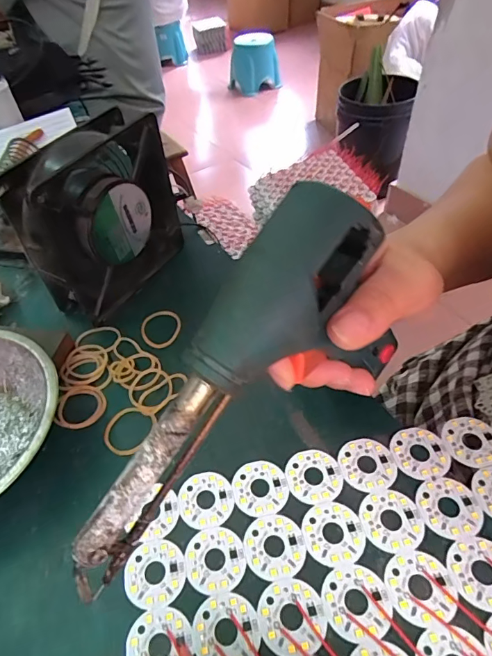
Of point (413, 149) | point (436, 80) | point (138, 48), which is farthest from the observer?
point (413, 149)

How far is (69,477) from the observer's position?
247 millimetres

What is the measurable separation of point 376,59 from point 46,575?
1969 mm

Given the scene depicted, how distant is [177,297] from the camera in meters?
0.345

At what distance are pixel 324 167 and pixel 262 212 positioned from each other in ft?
0.607

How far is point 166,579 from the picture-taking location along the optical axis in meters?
0.208

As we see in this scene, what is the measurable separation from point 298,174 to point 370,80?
93.3 centimetres

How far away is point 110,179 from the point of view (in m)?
0.300

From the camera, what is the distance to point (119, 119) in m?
0.319

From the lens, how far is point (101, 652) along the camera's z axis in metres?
0.189

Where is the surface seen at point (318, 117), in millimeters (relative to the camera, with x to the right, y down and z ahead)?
(375, -1107, 2295)

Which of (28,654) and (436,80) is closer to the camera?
(28,654)

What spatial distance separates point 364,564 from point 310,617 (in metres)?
0.036

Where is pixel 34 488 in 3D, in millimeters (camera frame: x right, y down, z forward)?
(-125, 94, 242)

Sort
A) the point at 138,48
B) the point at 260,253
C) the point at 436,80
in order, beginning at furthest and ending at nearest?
the point at 436,80 → the point at 138,48 → the point at 260,253

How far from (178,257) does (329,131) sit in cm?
227.6

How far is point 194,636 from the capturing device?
0.192 metres

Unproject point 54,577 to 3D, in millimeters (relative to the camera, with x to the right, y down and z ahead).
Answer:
(-100, 129, 212)

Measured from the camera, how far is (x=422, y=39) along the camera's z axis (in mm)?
1749

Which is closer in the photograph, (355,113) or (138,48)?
(138,48)

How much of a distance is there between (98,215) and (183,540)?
214mm

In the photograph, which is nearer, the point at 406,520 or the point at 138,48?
the point at 406,520

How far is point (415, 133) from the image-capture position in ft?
4.668
